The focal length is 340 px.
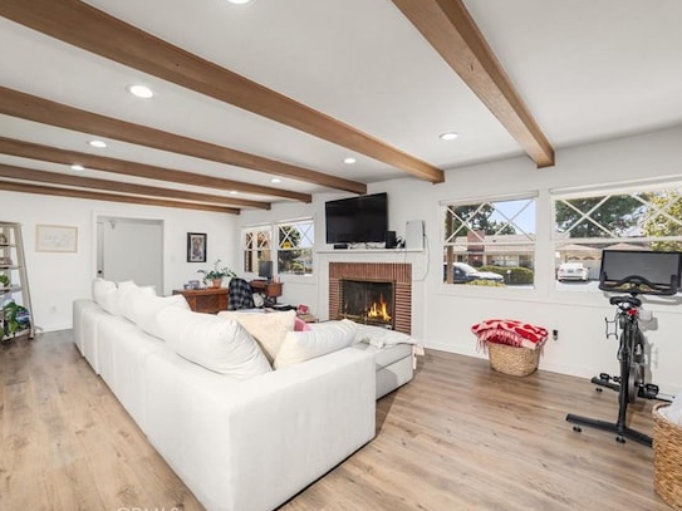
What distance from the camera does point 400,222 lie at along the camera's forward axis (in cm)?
482

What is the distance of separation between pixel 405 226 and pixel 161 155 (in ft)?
10.3

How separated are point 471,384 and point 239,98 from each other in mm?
3106

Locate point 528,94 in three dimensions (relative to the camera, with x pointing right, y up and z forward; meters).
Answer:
(1.27, 1.10, 2.38)

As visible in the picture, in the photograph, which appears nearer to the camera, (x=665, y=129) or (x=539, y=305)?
(x=665, y=129)

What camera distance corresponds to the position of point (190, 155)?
315cm

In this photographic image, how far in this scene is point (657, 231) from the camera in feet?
10.6

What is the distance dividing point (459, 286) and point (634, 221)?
1789 mm

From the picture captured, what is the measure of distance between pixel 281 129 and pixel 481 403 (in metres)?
2.87

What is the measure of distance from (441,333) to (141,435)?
137 inches

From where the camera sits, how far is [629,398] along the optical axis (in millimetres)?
2465

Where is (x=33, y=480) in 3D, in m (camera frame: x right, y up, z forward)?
(-1.65, -1.21, 1.73)

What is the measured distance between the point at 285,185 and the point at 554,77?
3662 millimetres

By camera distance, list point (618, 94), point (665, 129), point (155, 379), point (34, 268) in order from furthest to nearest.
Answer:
point (34, 268) > point (665, 129) > point (618, 94) > point (155, 379)

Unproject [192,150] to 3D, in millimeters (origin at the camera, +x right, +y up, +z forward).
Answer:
(-1401, 993, 3128)

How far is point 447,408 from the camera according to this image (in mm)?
2721

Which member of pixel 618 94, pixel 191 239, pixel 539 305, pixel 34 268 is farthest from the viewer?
pixel 191 239

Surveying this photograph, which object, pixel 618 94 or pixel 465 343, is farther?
pixel 465 343

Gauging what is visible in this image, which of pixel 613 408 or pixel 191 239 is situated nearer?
pixel 613 408

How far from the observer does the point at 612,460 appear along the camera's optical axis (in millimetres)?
2097

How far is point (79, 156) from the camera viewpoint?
343cm

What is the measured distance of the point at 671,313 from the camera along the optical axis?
309cm

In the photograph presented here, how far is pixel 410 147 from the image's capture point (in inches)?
136
